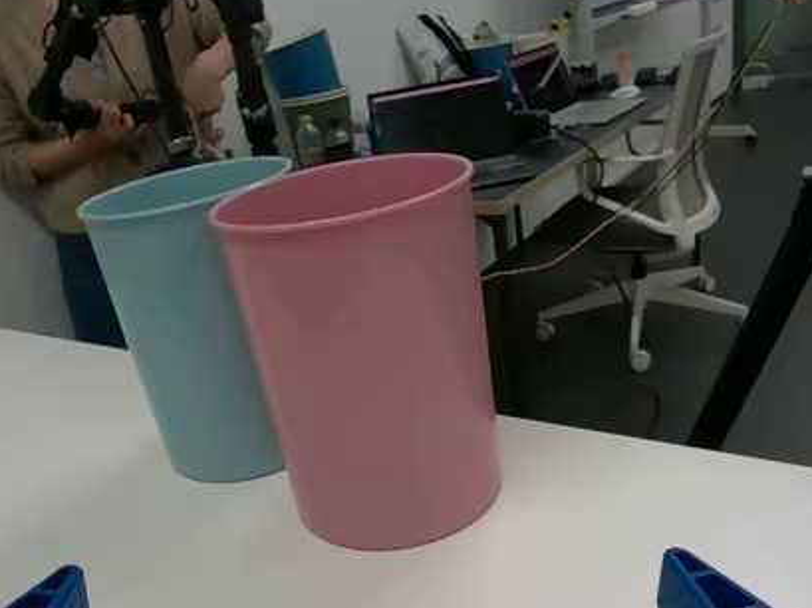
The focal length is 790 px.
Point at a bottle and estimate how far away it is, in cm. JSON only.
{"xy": [308, 144], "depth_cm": 163.8}
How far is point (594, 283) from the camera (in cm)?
276.8
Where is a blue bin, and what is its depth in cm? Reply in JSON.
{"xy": [169, 285], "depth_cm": 53.2}
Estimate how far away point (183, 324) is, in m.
0.545
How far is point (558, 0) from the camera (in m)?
3.323
